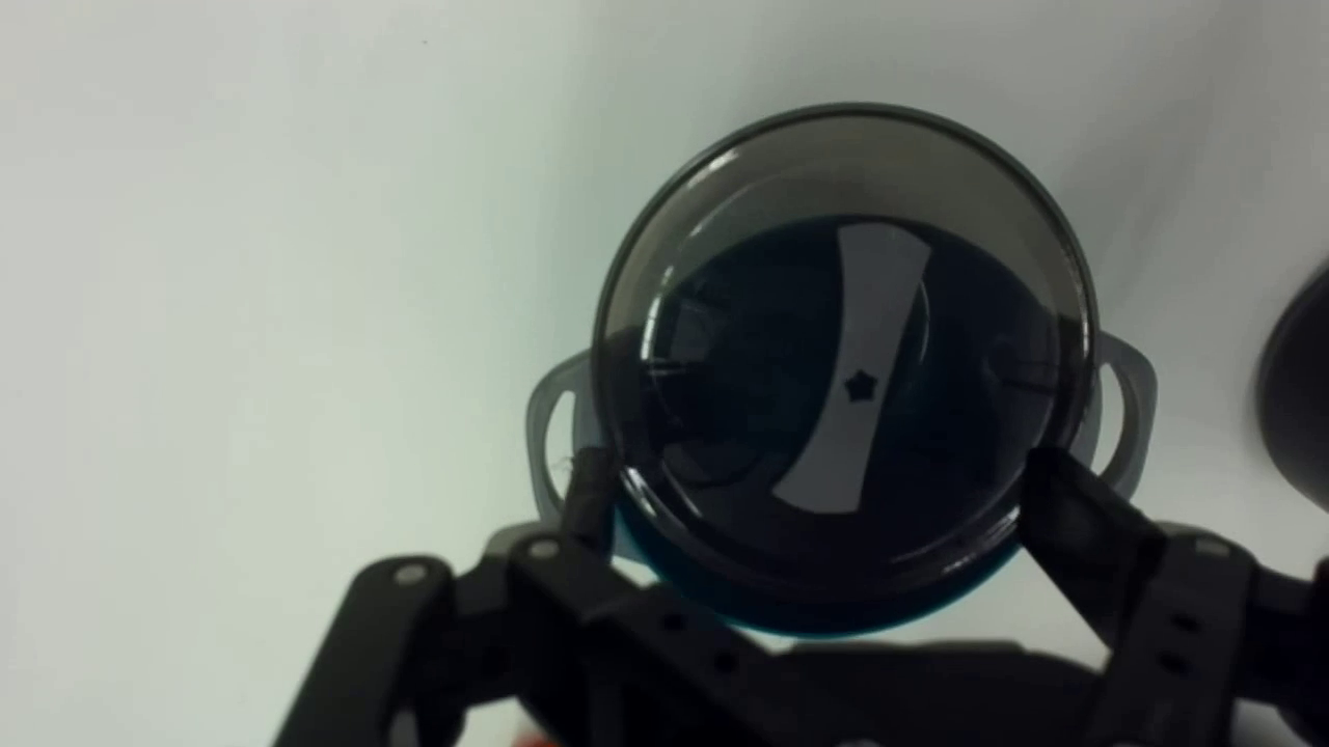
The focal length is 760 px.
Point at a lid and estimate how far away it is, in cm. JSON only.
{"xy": [845, 353], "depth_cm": 15.6}
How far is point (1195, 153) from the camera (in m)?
0.234
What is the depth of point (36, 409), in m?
0.268
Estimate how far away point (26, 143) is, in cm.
23.3
